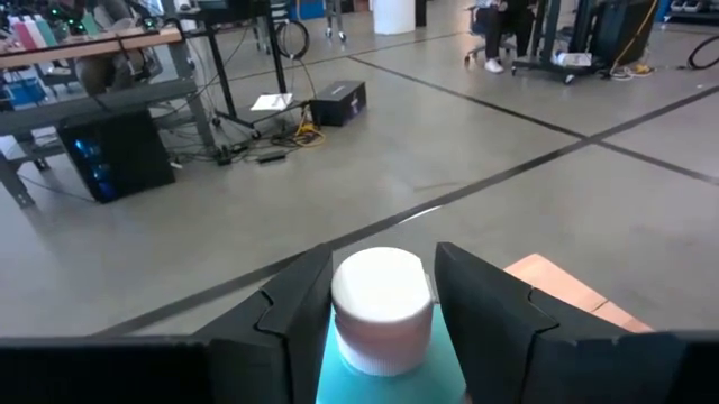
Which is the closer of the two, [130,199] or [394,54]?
[130,199]

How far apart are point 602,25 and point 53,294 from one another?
13.910ft

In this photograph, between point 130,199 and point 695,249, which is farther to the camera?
point 130,199

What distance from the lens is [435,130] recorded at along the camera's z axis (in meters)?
2.576

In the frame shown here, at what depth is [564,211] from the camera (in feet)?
5.535

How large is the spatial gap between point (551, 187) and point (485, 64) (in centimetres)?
223.0

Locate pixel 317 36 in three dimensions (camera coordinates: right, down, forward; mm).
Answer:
(-588, -2380, 5360)

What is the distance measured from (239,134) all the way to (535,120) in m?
2.161

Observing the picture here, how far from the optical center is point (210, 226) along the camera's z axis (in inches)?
75.05

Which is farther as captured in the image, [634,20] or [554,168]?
[634,20]

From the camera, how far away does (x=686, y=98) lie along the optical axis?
8.459 feet

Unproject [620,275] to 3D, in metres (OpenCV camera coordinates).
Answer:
(0.979, 0.289, 1.341)

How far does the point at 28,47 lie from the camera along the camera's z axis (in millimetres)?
2002

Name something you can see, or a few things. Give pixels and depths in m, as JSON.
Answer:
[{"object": "white-capped bottle", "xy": [382, 309], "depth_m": 0.089}]

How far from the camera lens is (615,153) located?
2062 millimetres

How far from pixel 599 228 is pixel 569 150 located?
737 millimetres

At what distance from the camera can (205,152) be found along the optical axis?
101.19 inches

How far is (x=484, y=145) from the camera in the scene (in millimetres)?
2315
